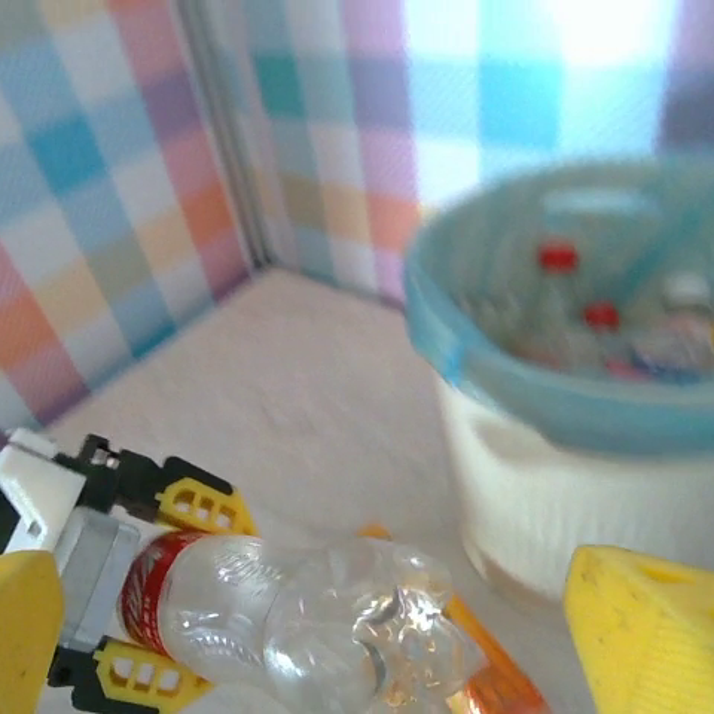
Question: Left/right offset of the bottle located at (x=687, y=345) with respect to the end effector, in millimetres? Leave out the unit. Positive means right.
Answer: +276

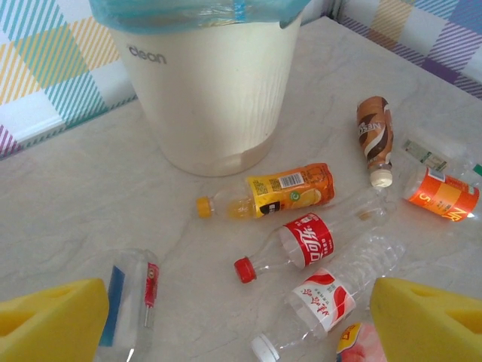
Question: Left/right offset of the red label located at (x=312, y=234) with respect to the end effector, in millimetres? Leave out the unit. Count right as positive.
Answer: +96

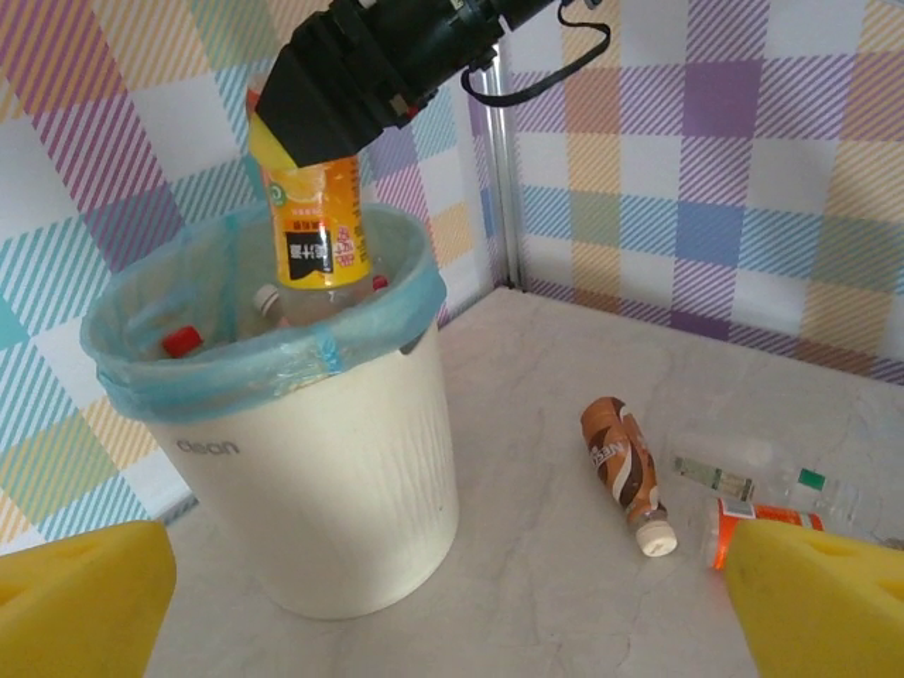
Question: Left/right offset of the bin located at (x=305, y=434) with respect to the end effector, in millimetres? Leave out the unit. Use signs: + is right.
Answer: -90

